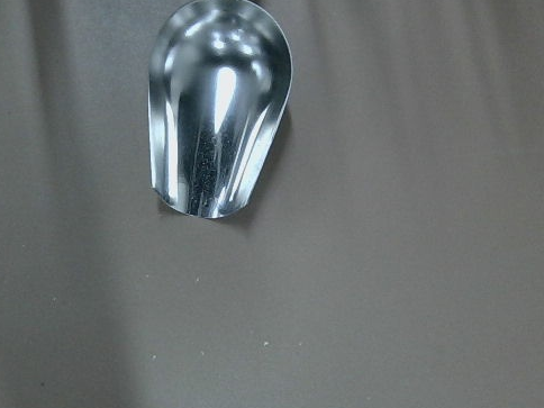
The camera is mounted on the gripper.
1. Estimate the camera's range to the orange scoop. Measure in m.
Not in view
2. Is a scoop visible?
Yes
